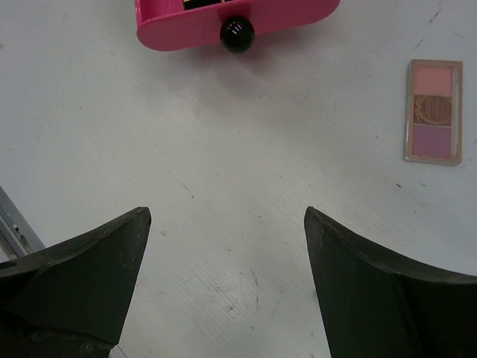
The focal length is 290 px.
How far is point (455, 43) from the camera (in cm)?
29.6
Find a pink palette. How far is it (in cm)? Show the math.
Position in the image: (434, 100)
Opposite edges: (407, 111), (460, 113)
Size in pixels = √((460 − 407)² + (113 − 111)²) = 53 px
True size ≈ 4.8 cm
Depth = focal length × true size / size in pixels = 290 × 4.8 / 53 = 26.3 cm
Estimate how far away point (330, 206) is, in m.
0.280
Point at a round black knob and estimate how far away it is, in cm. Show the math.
Position in the image: (237, 33)
Opposite edges: (220, 35), (254, 35)
Size in pixels = 254 − 220 = 34 px
True size ≈ 2.9 cm
Depth = focal length × true size / size in pixels = 290 × 2.9 / 34 = 24.7 cm
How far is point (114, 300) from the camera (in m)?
0.109
